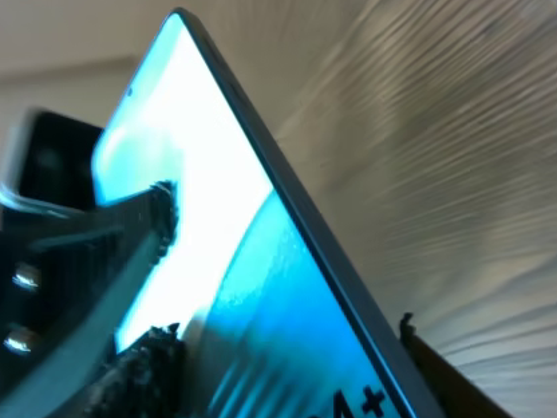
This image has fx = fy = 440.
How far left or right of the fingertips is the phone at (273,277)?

left 0.4 cm

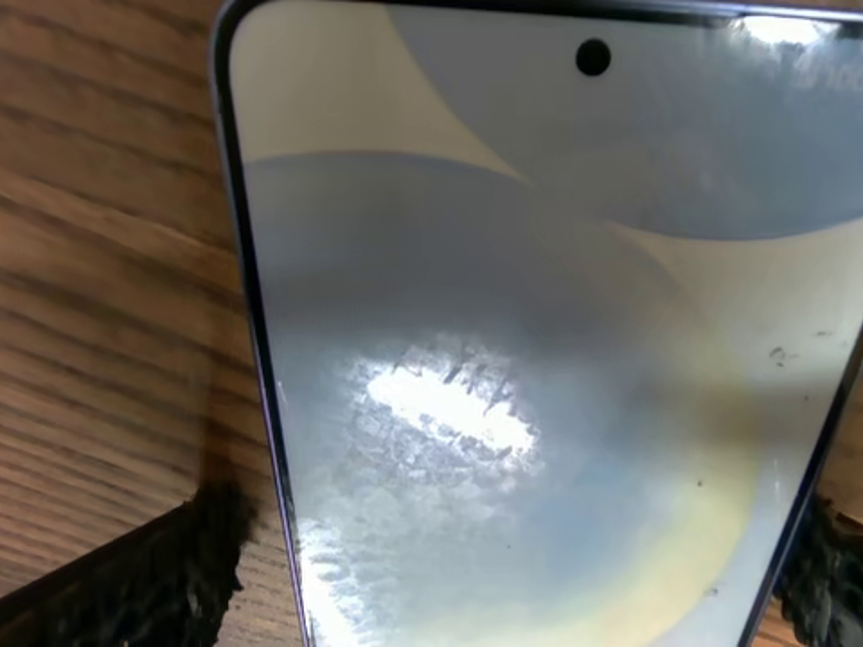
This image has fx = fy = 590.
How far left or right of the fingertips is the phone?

right 0.7 cm

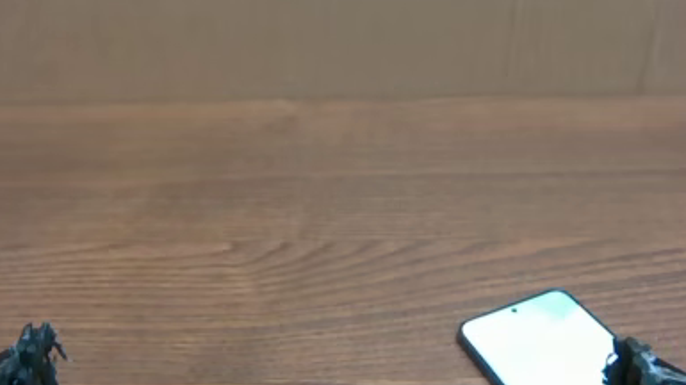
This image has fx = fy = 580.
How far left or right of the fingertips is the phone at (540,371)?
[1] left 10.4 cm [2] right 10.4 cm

2

